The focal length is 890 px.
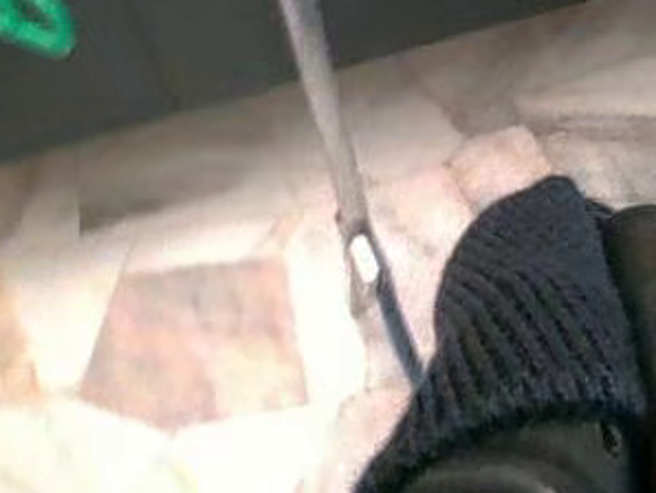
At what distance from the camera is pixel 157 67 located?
1044 mm

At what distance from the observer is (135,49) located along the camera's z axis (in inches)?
40.30

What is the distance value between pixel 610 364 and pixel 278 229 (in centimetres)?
117.5

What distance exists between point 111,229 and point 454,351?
1.28 m

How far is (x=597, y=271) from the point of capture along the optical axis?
2.76 inches

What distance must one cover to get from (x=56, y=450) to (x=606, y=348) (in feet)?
3.55

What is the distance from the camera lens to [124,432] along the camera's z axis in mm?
1064

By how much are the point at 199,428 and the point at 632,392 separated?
101.6 cm

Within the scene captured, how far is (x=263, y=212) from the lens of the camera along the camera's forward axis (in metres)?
1.26

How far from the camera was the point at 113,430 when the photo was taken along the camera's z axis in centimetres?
107.1

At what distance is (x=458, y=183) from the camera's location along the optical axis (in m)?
1.21

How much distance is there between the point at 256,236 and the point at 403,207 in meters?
0.20

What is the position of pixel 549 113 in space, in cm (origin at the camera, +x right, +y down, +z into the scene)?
(32.4, -19.4, 126.1)

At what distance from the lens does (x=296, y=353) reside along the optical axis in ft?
3.56

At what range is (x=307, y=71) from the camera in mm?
590

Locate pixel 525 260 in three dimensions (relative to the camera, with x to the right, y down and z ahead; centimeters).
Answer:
(1.6, 0.1, 7.1)

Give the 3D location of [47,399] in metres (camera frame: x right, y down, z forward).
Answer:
(-0.329, 0.181, 1.126)

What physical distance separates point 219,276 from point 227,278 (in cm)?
1.4
